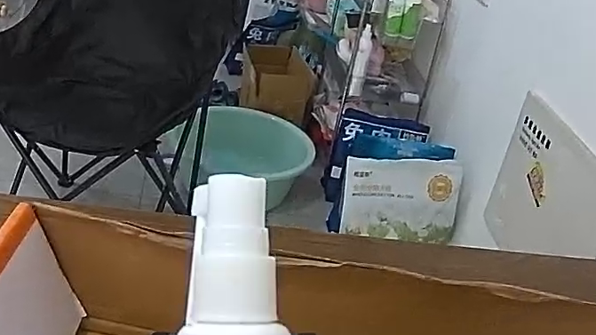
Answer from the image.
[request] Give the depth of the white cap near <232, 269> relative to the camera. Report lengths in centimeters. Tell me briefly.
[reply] Depth: 14.2 cm.
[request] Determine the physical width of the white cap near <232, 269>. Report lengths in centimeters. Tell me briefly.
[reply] 1.6 cm, roughly.
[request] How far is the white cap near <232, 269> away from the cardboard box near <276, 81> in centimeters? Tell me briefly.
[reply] 195.8 cm
